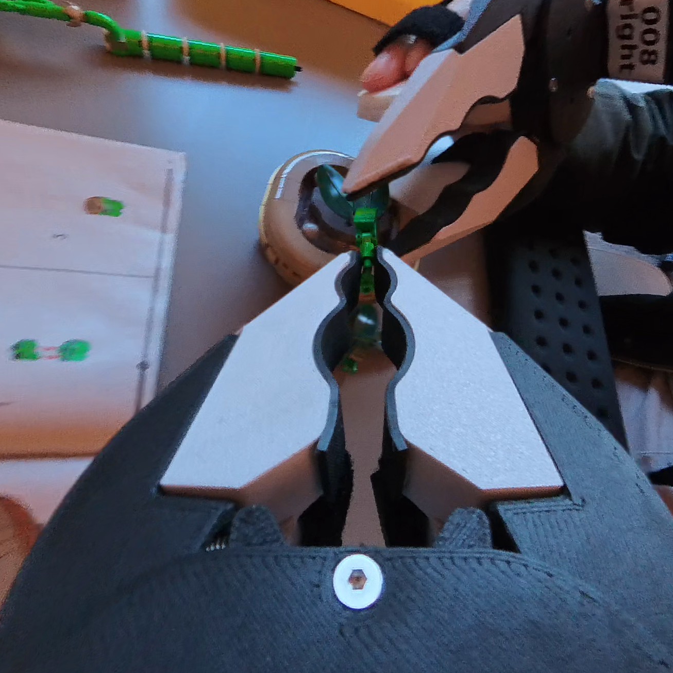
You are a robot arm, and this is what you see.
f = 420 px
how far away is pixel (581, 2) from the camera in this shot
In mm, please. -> 161 mm.
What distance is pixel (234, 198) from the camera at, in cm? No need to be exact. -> 28 cm.
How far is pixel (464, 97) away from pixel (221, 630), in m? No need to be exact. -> 0.16 m.
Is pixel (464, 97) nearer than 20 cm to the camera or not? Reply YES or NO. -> YES.
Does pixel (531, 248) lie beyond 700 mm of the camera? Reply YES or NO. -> NO.
